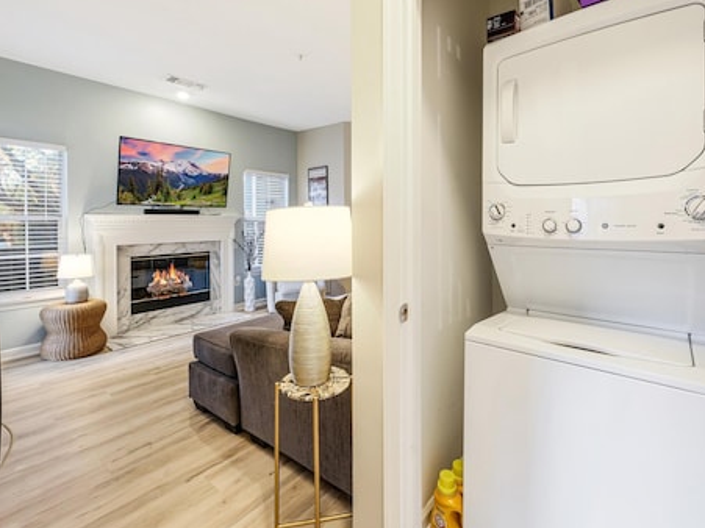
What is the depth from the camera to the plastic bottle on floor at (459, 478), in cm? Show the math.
Edges: (459, 457), (459, 493)
Physical size across the view ~ 13.0 cm
Size in pixels = 493 - 457 = 36 px
Focal length ~ 370 px
Depth = focal length * physical size / size in pixels = 370 * 13.0 / 36 = 133.6 cm
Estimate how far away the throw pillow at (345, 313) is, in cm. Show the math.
Edges: (349, 293), (348, 338)
Physical size across the view ~ 25.0 cm
Size in pixels = sqrt((349 - 348)**2 + (338 - 293)**2) = 45 px
Depth = focal length * physical size / size in pixels = 370 * 25.0 / 45 = 205.6 cm
